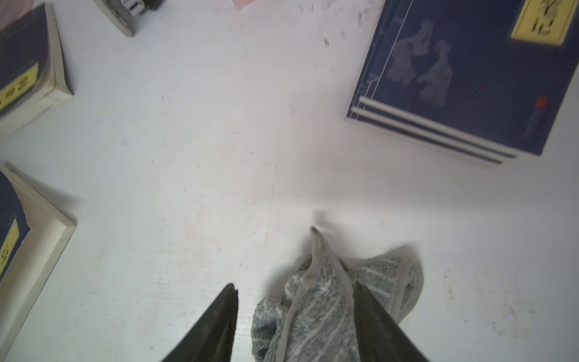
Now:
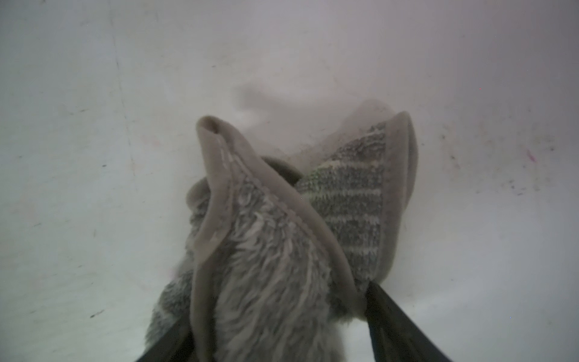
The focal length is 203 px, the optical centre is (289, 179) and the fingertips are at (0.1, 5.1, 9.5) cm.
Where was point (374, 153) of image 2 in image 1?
[390, 273]
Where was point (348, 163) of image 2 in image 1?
[376, 272]
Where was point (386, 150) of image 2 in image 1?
[396, 275]
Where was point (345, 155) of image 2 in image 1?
[375, 267]
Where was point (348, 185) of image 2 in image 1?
[373, 284]
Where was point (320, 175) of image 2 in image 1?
[359, 273]
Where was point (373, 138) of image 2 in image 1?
[391, 265]
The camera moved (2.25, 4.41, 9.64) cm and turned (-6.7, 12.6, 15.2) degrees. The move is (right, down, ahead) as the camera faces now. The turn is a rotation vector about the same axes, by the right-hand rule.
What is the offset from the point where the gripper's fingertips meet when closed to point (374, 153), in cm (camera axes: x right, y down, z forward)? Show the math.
Same point in image 1: (390, 273)
Lens distortion: small, but non-square pixels can throw off triangulation
Estimated depth ~ 8.5 cm
Right of the camera = (x - centre x) * depth / focal length = (374 - 289) * 8.5 / 203 = 3.6 cm
Down from the camera = (y - centre y) * depth / focal length = (153 - 179) * 8.5 / 203 = -1.1 cm
Offset = (right, down, depth) - fingertips = (3.6, -1.1, 8.5) - (0.1, 5.1, 9.5) = (3.5, -6.2, -1.0) cm
Between the fingers? no
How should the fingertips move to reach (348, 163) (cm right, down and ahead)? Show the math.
Same point in image 1: (376, 272)
Lens distortion: small, but non-square pixels can throw off triangulation
Estimated depth ~ 8.6 cm
Right of the camera = (x - centre x) * depth / focal length = (348 - 289) * 8.6 / 203 = 2.5 cm
Down from the camera = (y - centre y) * depth / focal length = (163 - 179) * 8.6 / 203 = -0.7 cm
Offset = (right, down, depth) - fingertips = (2.5, -0.7, 8.6) - (0.1, 5.1, 9.5) = (2.4, -5.8, -0.9) cm
Between the fingers? no
